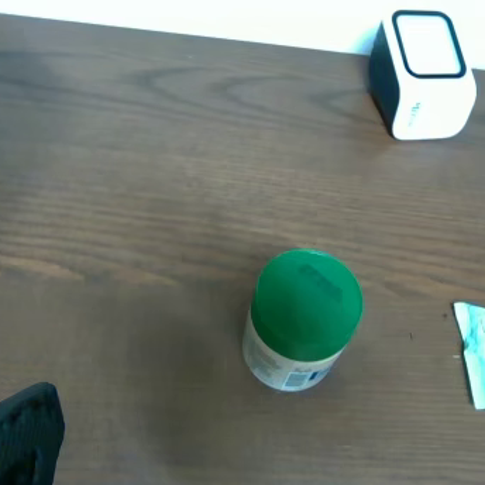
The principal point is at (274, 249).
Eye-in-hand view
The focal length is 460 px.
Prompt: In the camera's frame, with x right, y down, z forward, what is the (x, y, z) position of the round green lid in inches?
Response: (0.7, 1.1, 10.6)

